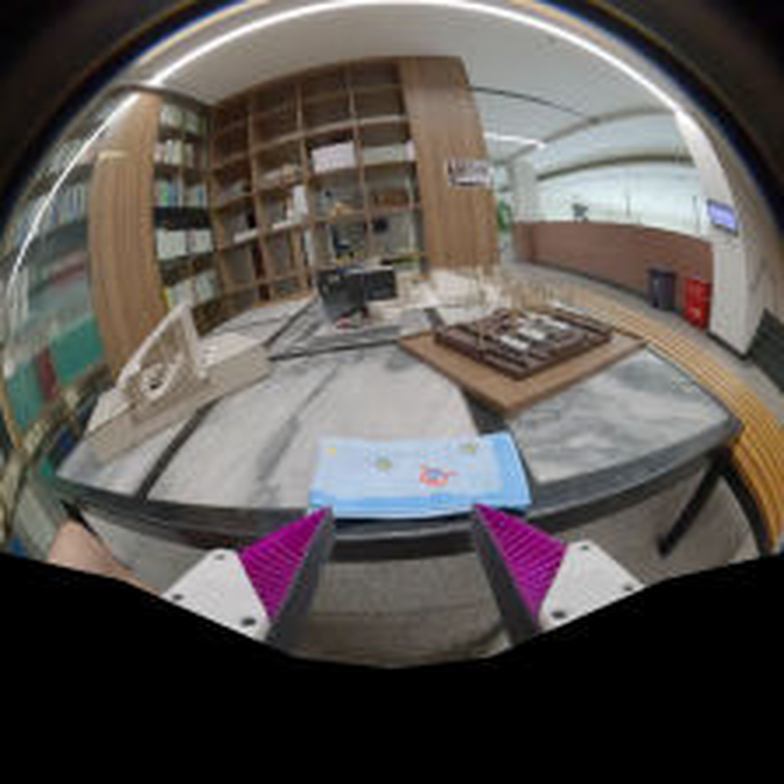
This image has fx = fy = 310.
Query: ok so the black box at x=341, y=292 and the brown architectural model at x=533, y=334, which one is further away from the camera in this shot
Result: black box
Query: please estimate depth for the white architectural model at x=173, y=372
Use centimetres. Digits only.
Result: 57.1
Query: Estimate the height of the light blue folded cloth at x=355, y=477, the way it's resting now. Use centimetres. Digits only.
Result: 3.4
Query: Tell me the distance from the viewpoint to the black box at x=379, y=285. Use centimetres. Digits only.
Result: 90.3
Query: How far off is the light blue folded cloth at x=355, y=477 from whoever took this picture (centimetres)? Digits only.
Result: 35.3
